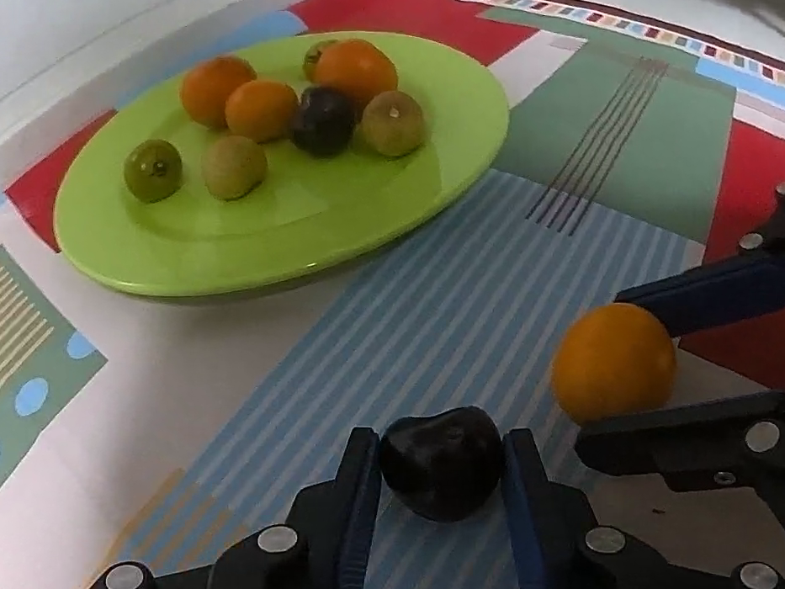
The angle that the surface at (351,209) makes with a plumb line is 72°.
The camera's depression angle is 48°.
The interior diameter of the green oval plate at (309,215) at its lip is 19 cm.
